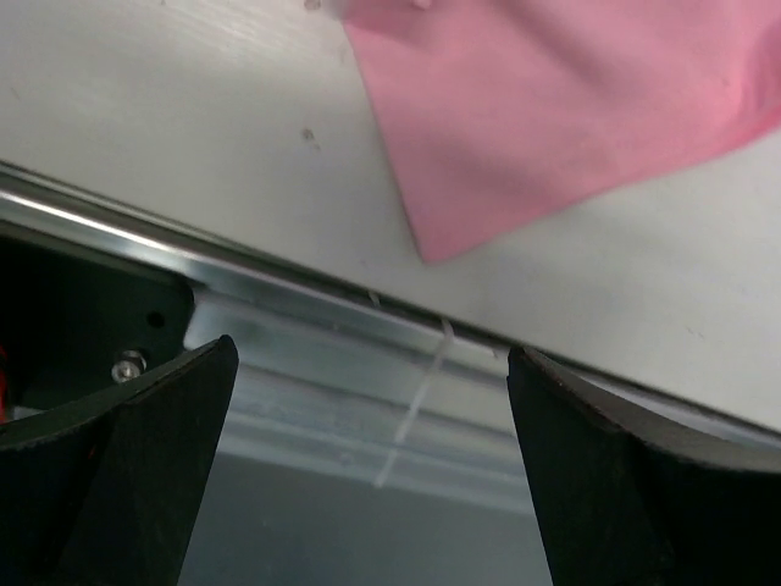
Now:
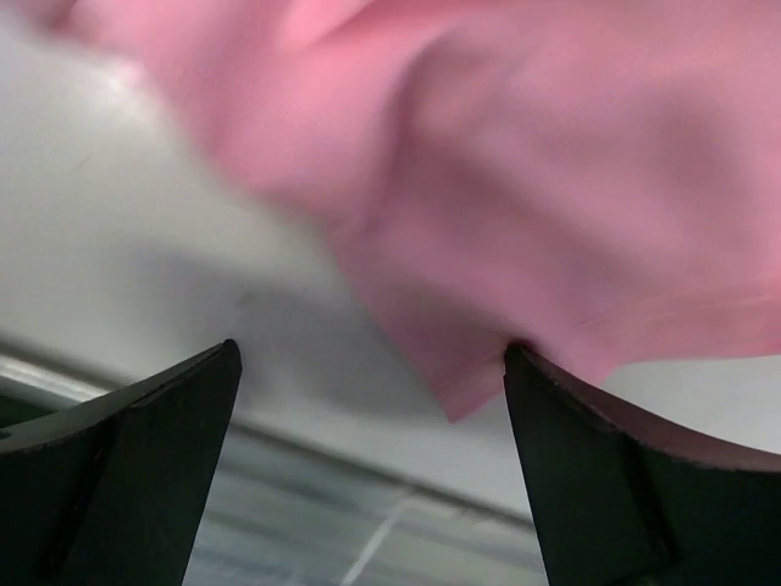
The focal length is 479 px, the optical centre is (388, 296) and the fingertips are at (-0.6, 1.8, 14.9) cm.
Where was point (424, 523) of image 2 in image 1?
[465, 363]
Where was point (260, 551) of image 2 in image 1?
[314, 412]
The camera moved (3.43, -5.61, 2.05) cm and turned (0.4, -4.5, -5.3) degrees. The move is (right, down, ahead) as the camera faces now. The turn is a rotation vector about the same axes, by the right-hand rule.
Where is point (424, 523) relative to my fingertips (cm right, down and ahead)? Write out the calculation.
Match in image 1: (465, 363)
Lens distortion: small
Without the rotation = (465, 363) rotated by (-0.4, 4.5, 5.3) degrees = (497, 376)
Parallax in y = 376 − 523 = -147 px
Pixels from centre = 376 − 296 = 80 px
Depth = (focal length × move down − pixels from centre × move ahead) ÷ parallax = (479 × (-5.61) − 80 × 2.05) ÷ (-147) = (-2687.19 − 164) ÷ (-147) = -2851.19 ÷ (-147) = 19.4 cm
Right of the camera = (x − centre x) × depth ÷ focal length = (424 − 388) × 19.4 ÷ 479 = 1.5 cm
Down from the camera = (y − centre y) × depth ÷ focal length = (523 − 296) × 19.4 ÷ 479 = 9.2 cm
From the fingertips = (right, down, depth) − fingertips = (1.5, 9.2, 19.4) − (-0.6, 1.8, 14.9) = (2.1, 7.4, 4.5) cm
Would closing now pinch that exact spot? no
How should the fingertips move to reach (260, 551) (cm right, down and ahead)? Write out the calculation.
Match in image 1: (314, 412)
Lens distortion: small
Without the rotation = (314, 412) rotated by (-0.4, 4.5, 5.3) degrees = (342, 409)
Parallax in y = 409 − 551 = -142 px
Pixels from centre = 409 − 296 = 113 px
Depth = (focal length × move down − pixels from centre × move ahead) ÷ parallax = (479 × (-5.61) − 113 × 2.05) ÷ (-142) = (-2687.19 − 231.65) ÷ (-142) = -2918.84 ÷ (-142) = 20.6 cm
Right of the camera ≈ -5.6 cm
Down from the camera ≈ 11.1 cm
From the fingertips = (right, down, depth) − fingertips = (-5.6, 11.1, 20.6) − (-0.6, 1.8, 14.9) = (-5.0, 9.3, 5.7) cm
Would closing now pinch that exact spot? no
